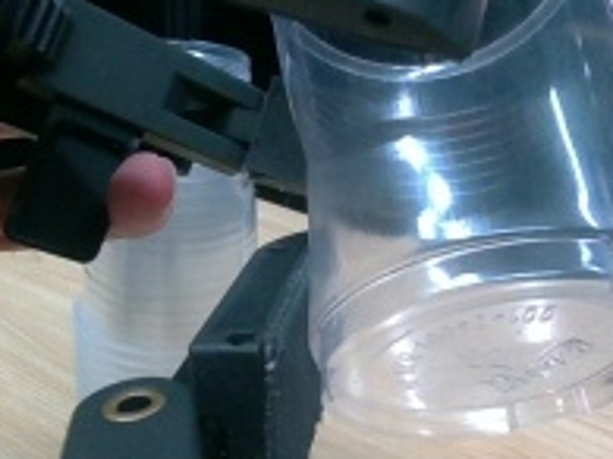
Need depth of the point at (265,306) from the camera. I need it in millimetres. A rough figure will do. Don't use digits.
eighty-eight millimetres
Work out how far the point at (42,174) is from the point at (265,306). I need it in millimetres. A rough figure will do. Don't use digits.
seventy-seven millimetres
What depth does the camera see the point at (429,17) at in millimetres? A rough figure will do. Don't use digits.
seventy-four millimetres
